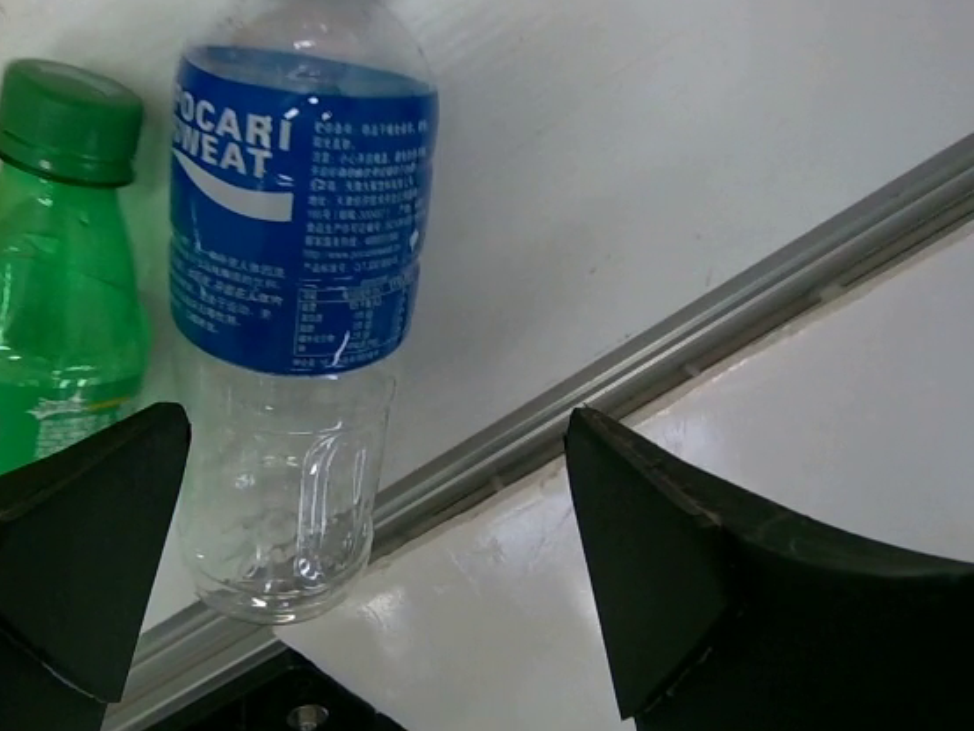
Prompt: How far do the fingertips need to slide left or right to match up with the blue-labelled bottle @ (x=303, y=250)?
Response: left by 0.015 m

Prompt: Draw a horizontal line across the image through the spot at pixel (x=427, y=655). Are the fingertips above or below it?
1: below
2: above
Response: 2

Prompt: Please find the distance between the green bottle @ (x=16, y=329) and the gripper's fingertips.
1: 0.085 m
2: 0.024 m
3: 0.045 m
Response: 1

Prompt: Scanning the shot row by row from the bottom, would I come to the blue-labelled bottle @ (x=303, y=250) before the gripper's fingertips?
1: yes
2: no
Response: 2

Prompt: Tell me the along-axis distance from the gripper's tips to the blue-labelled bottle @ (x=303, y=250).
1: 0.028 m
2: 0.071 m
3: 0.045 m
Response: 1

